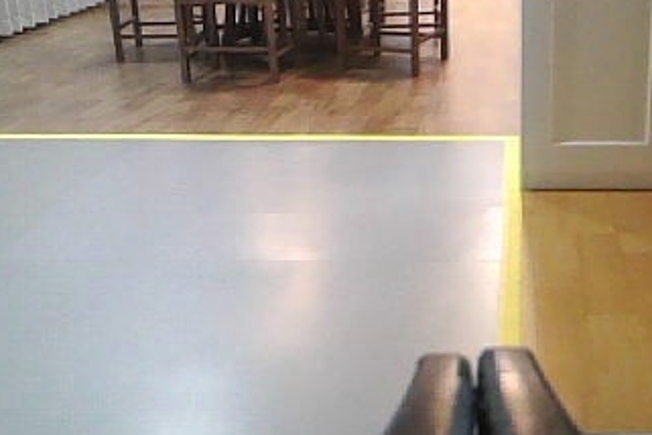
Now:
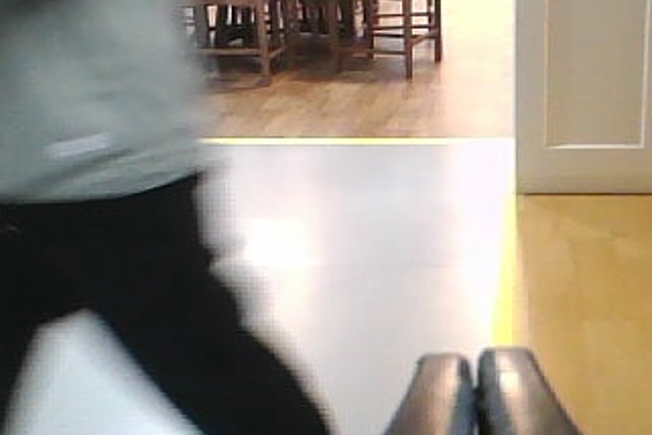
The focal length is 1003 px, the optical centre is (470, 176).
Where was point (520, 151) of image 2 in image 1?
[526, 147]
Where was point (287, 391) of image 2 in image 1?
moved
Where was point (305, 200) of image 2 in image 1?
[313, 195]
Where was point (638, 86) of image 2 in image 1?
[643, 83]
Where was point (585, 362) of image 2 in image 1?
[590, 354]
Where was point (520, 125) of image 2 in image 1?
[526, 121]
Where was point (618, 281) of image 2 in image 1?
[622, 275]
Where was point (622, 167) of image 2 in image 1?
[627, 164]
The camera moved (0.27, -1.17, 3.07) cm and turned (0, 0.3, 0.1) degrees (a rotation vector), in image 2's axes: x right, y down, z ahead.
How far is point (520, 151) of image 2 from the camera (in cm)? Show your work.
Match in image 1: (526, 147)
Lens distortion: small
With the camera's turn undone = (526, 147) rotated by (0, -0.3, -0.1) degrees = (521, 147)
Disparity in y = 147 - 151 = -4 px, too small to triangulate
Depth by eye ≈ 289.2 cm
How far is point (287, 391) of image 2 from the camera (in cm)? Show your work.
Match in image 1: it moved, so can't triangulate
Depth by eye ≈ 116.3 cm
